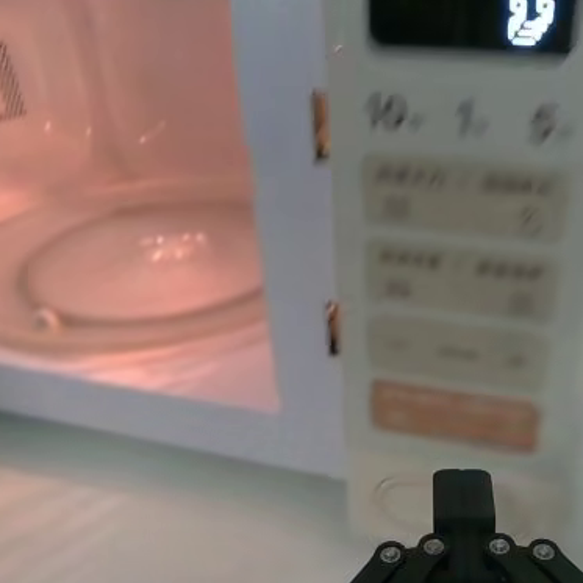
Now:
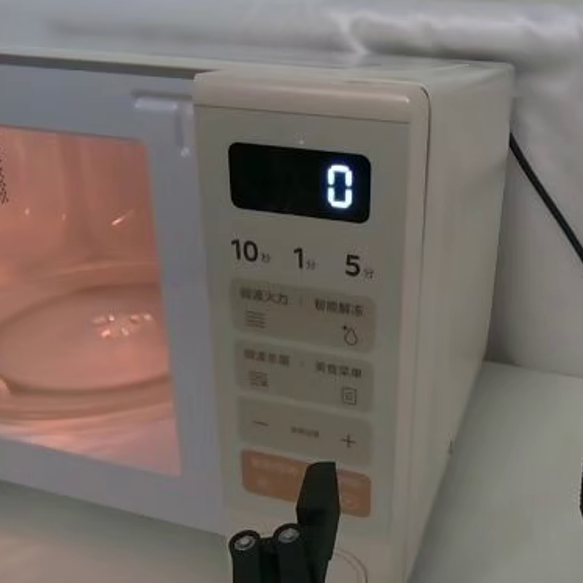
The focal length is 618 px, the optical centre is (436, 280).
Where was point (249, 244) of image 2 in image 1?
[393, 101]
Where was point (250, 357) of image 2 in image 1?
[388, 259]
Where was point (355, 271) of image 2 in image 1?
[545, 131]
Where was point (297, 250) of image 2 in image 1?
[463, 107]
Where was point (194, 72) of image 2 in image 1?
out of view
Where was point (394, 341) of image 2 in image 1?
out of view
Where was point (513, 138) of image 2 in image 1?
out of view
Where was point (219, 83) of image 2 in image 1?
out of view
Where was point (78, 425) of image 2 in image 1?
[147, 359]
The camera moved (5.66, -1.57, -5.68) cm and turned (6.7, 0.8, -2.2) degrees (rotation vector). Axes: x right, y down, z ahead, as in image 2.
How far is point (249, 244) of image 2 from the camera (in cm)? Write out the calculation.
In image 1: (393, 101)
Lens distortion: small
With the camera's turn undone = (393, 101) rotated by (-6.7, -0.8, 2.2) degrees = (391, 175)
Disparity in x = 391 − 249 = 142 px
Pixels from centre = 391 − 436 = -45 px
Depth = (focal length × move right − pixels from centre × move ahead) ÷ disparity = (618 × 5.66 − (-45) × (-5.68)) ÷ 142 = (3497.88 − 255.6) ÷ 142 = 3242.28 ÷ 142 = 22.8 cm
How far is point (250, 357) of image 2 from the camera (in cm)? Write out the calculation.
In image 1: (388, 259)
Lens distortion: small
With the camera's turn undone = (388, 259) rotated by (-6.7, -0.8, 2.2) degrees = (379, 329)
Disparity in x = 379 − 250 = 129 px
Pixels from centre = 379 − 436 = -57 px
Depth = (focal length × move right − pixels from centre × move ahead) ÷ disparity = (618 × 5.66 − (-57) × (-5.68)) ÷ 129 = (3497.88 − 323.76) ÷ 129 = 3174.12 ÷ 129 = 24.6 cm
